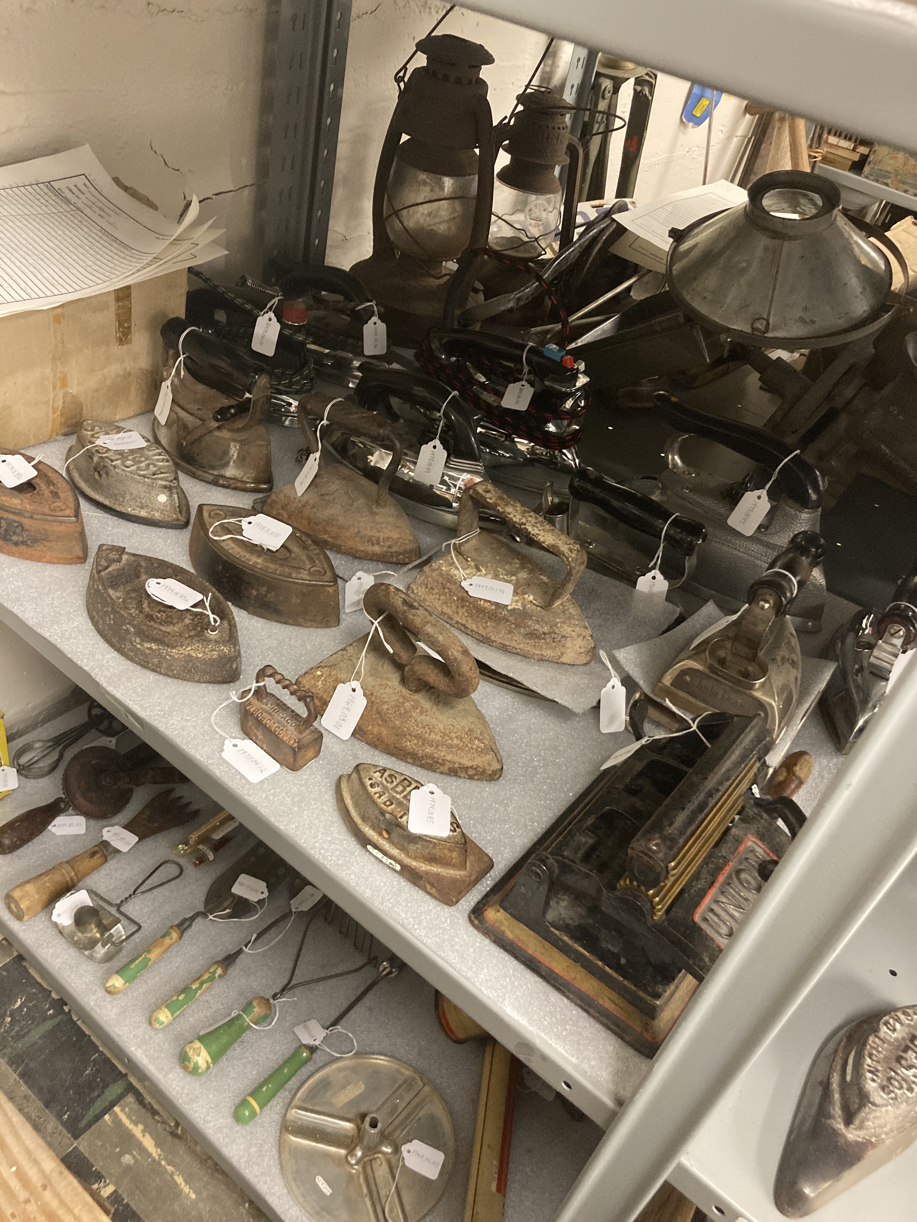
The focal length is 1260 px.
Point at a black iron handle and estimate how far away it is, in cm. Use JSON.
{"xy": [636, 510], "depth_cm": 102.7}
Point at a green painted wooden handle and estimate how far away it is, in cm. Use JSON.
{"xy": [223, 1038], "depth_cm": 101.2}
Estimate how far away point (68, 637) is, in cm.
91.3
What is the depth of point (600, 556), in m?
1.054
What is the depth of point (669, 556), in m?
1.033
